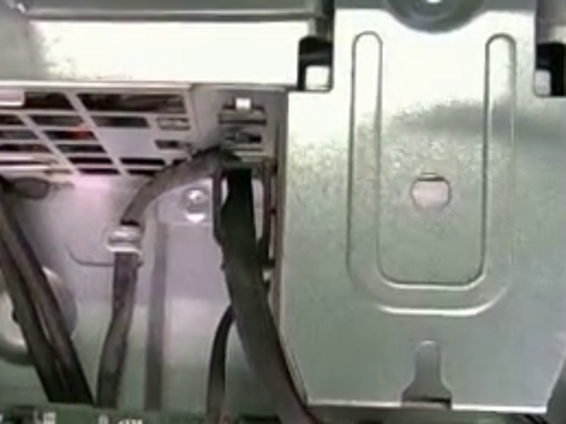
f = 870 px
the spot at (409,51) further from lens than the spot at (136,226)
no
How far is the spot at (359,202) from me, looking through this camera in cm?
14.7
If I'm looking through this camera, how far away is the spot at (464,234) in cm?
14.7
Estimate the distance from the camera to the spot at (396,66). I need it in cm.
15.0
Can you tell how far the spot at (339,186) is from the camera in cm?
14.7
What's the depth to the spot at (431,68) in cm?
15.0
